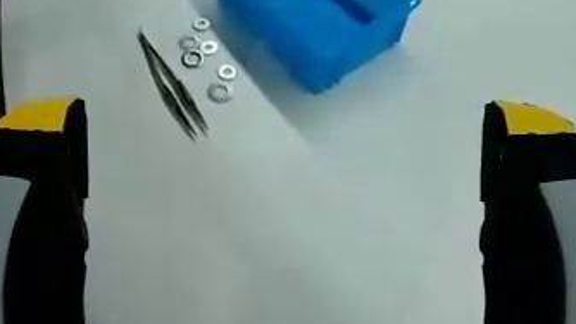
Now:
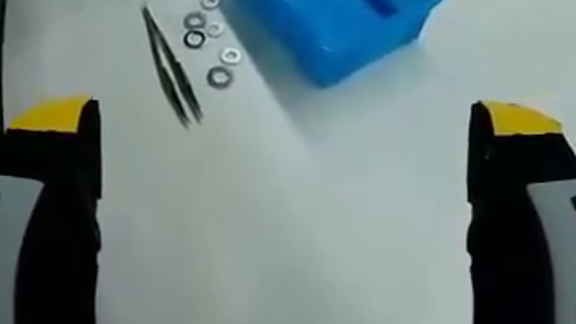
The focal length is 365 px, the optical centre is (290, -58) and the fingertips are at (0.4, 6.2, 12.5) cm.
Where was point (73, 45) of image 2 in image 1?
[73, 71]
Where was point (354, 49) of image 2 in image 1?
[341, 56]
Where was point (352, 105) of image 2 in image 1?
[345, 110]
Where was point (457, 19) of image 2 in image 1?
[435, 24]
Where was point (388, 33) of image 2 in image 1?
[372, 39]
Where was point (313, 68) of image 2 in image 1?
[305, 77]
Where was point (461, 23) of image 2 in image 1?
[439, 27]
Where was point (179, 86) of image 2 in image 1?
[182, 103]
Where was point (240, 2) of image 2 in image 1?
[230, 22]
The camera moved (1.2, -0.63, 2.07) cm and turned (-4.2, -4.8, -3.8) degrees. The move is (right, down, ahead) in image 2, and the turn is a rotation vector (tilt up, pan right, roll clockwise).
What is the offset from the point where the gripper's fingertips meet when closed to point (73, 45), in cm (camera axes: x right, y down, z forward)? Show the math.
Same point in image 1: (73, 71)
Lens distortion: too large to triangulate
Depth by eye ≈ 24.8 cm
Right of the camera ≈ -17.4 cm
Down from the camera ≈ 8.3 cm
Offset = (right, down, depth) - fingertips = (-17.4, 8.3, 24.8) - (0.4, 6.2, 12.5) = (-17.8, 2.1, 12.3) cm
Would the fingertips close on that exact spot? no
